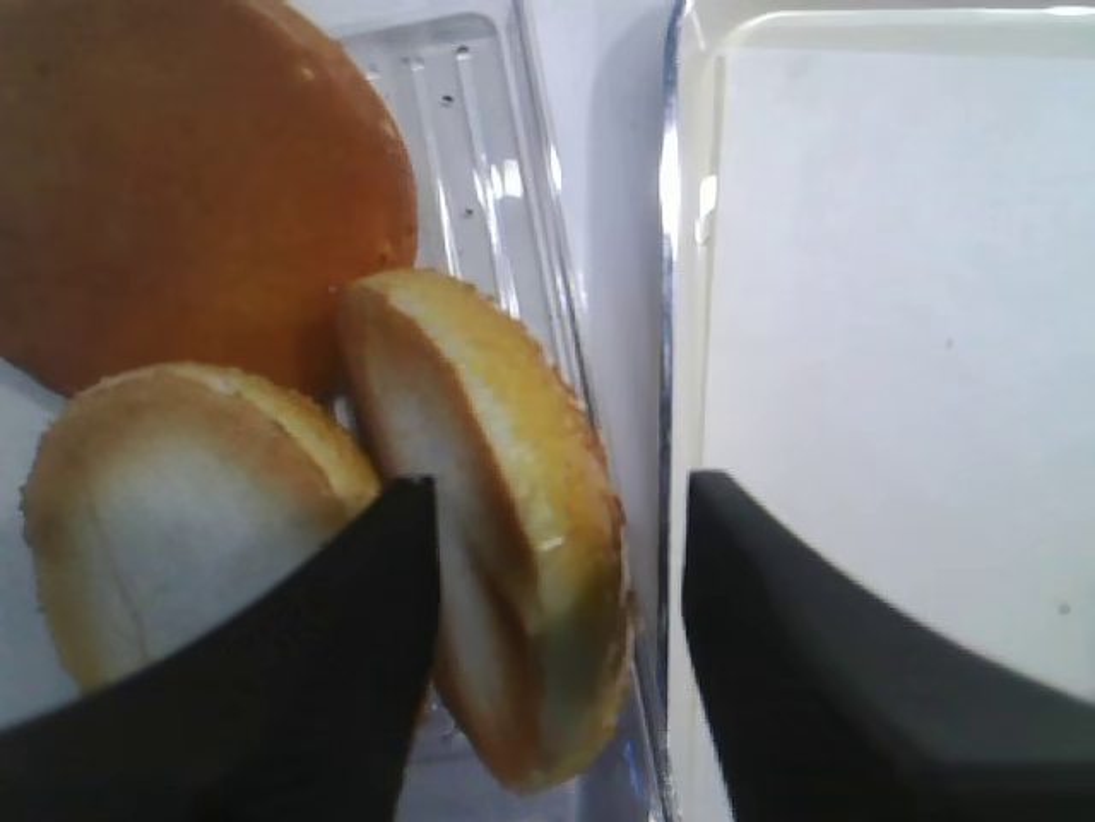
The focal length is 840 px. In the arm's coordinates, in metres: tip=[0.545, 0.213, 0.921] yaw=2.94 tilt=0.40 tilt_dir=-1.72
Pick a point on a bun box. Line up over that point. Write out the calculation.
Bun box: pixel (464, 101)
Spot straight below the gripper: (556, 565)
Error right in the picture: about -0.023 m
Error up in the picture: about 0.095 m
Picture right, in the arm's axes = (cos(yaw), sin(yaw)) = (cos(2.94), sin(2.94)) = (-0.980, 0.200)
Picture up, in the arm's axes = (-sin(yaw), cos(yaw)) = (-0.200, -0.980)
Move = error right * picture right + error up * picture up = -0.023 * (-0.980, 0.200) + 0.095 * (-0.200, -0.980) = (0.004, -0.098) m
Goal = tip + move = (0.545, 0.213) + (0.004, -0.098) = (0.549, 0.115) m
Distance to move = sqrt(0.004^2 + (-0.098)^2) = 0.098 m
Lined up to begin with (within 0.02 m)? 0.098 >= 0.02, so no
